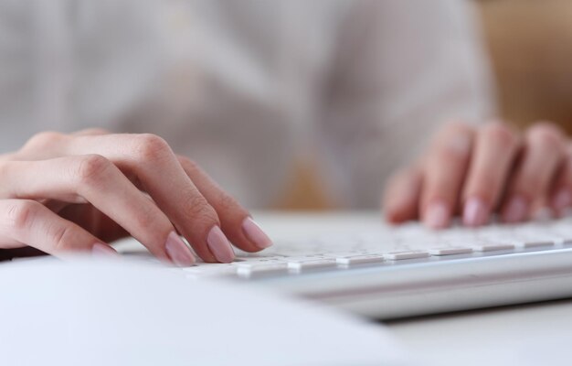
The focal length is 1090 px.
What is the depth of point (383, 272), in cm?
34.5
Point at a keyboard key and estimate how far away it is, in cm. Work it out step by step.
Position in the image: (260, 267)
Edges: (237, 269), (287, 266)
Span in pixels = √((287 − 237)² + (269 − 266)²) = 50 px
True span ≈ 1.6 cm
Depth = focal length × true span ÷ span in pixels = 1090 × 1.6 ÷ 50 = 34.9 cm
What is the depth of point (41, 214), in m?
0.398
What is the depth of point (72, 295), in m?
0.287
